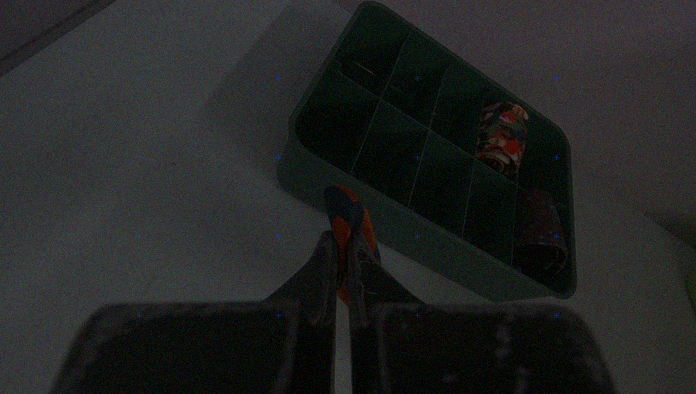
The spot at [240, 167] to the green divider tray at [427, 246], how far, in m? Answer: It's about 0.190 m.
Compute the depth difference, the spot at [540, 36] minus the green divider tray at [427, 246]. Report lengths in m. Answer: Roughly 0.134 m farther from the camera.
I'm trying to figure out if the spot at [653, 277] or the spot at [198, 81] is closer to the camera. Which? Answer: The closer one is the spot at [198, 81].
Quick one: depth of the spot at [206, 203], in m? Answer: 0.306 m or so.
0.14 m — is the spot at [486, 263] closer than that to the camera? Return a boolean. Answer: False
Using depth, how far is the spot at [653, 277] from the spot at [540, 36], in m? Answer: ~0.413 m
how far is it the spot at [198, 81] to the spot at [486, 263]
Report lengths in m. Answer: roughly 0.327 m
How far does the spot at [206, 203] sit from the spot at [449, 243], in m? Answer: Roughly 0.214 m in a straight line.
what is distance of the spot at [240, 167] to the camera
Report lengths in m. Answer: Somewhere near 0.333 m.
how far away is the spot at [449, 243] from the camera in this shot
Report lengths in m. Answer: Depth: 0.305 m.
